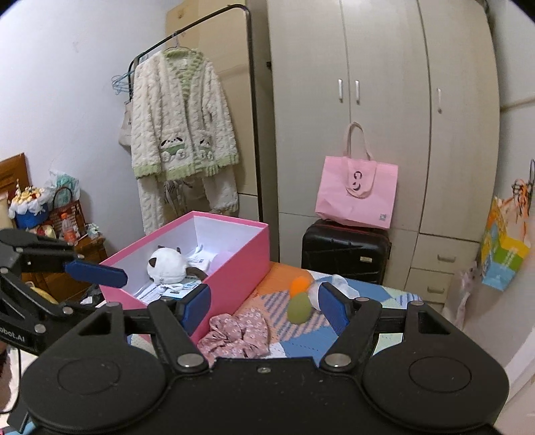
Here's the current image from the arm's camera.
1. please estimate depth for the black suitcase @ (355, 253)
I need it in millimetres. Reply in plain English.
It's 914 mm away.
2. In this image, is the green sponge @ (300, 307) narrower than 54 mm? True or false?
true
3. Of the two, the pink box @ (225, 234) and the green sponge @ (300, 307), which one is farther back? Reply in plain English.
That's the pink box.
